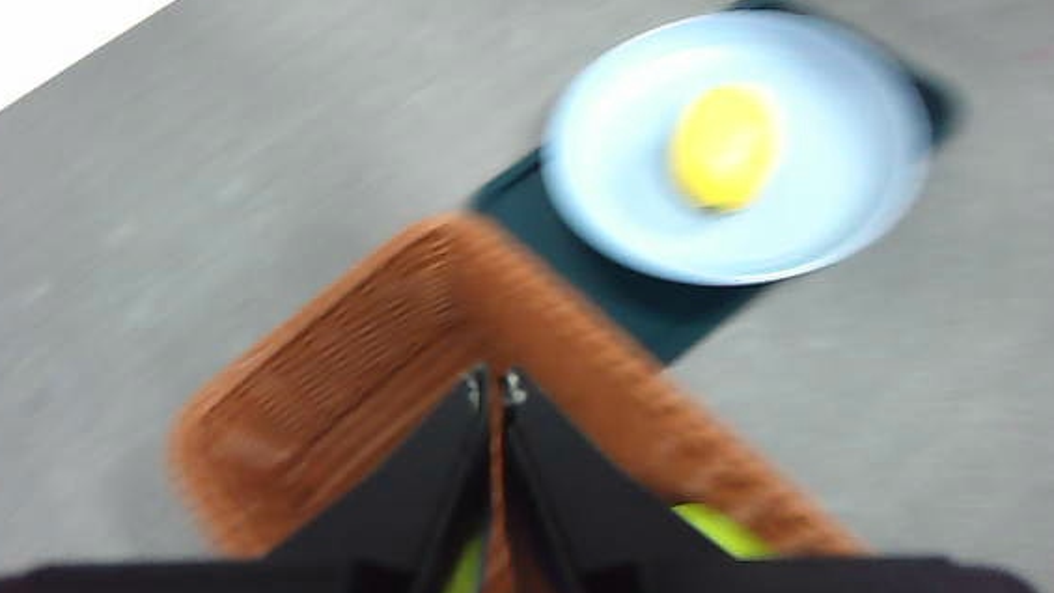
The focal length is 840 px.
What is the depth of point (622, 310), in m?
0.48
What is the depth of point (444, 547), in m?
0.09
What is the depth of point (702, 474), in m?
0.34
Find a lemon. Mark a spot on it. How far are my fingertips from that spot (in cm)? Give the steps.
Where the fingertips would meet: pixel (494, 396), depth ≈ 13.3 cm
Lemon: pixel (724, 148), depth ≈ 47.3 cm
Forward = object depth - fingertip depth = 47.3 - 13.3 = 34.0 cm
Right of the fingertips ≈ 12.8 cm
Down from the fingertips ≈ -7.0 cm
Straight-line distance = √(forward² + right² + down²) = √(34.0² + 12.8² + (-7.0)²) = 37.0 cm
